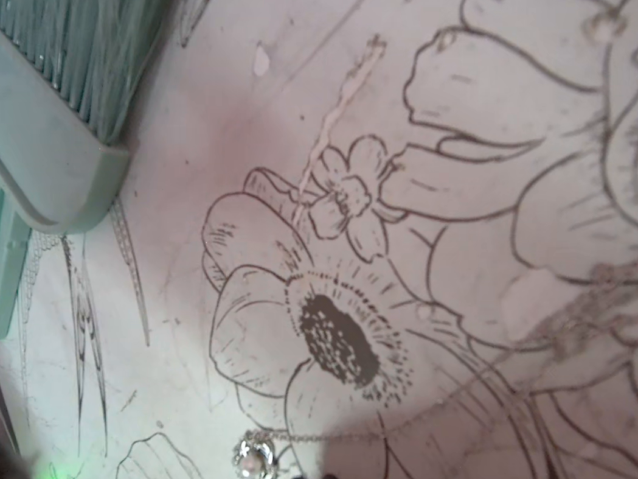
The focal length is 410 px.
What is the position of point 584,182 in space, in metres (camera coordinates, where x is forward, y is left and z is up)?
(0.068, -0.043, 0.008)

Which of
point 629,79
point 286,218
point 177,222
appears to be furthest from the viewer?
point 177,222

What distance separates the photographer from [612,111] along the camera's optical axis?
66 mm

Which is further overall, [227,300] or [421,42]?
[227,300]

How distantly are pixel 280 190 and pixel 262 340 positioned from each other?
0.037m

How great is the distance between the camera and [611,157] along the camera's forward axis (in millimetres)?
66

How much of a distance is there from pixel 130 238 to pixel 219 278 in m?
0.043

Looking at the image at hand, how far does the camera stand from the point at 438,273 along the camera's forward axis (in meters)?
0.081

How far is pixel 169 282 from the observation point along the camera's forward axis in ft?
0.417

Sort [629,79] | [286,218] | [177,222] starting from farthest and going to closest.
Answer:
[177,222]
[286,218]
[629,79]

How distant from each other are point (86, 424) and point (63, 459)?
30 millimetres

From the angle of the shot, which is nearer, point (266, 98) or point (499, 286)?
point (499, 286)

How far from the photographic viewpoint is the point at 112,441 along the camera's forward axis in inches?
5.88

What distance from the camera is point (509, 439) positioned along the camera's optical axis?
0.245 ft

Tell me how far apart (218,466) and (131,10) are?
0.404 ft

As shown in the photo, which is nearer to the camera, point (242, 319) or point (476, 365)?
point (476, 365)

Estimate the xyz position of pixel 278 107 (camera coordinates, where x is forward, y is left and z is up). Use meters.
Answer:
(0.102, 0.010, 0.029)

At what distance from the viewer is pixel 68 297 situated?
0.162 meters

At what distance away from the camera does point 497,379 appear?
7.6 centimetres

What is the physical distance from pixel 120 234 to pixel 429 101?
11.0 cm

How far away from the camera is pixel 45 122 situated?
0.492 ft

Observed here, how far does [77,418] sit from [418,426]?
148mm

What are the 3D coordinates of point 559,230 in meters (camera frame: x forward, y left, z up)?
(0.070, -0.040, 0.001)
